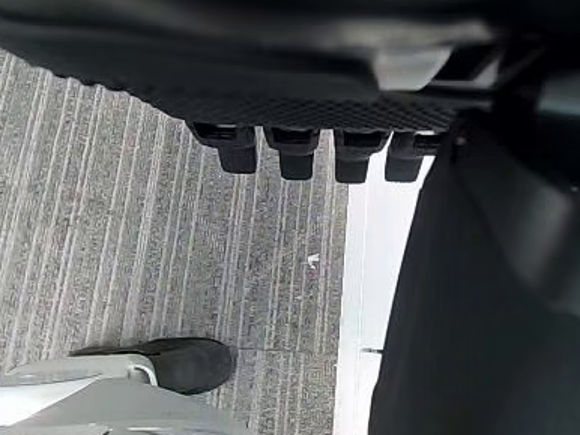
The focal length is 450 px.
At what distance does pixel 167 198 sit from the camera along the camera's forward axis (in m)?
0.627

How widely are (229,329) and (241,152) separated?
50.6cm

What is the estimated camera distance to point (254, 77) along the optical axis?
0.061m

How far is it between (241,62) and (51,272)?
0.614 metres

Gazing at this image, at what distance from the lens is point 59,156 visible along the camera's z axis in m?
0.617

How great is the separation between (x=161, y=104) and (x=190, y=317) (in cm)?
55.5

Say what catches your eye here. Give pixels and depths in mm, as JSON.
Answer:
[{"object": "floor", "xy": [50, 209], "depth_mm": 604}]

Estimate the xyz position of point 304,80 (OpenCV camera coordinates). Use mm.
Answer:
(2, -19, 61)

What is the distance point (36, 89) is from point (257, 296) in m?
0.405

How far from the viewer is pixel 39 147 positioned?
0.616 metres

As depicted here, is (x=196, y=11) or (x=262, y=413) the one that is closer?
(x=196, y=11)

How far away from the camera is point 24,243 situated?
0.592m

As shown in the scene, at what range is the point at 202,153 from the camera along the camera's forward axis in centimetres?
64.4

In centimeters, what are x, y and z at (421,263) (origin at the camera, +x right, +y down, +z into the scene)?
(1.9, 0.7, 6.4)

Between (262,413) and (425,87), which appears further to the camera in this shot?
(262,413)

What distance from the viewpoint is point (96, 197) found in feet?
2.015

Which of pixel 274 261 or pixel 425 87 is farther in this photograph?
pixel 274 261

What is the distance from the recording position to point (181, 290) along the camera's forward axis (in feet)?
1.985
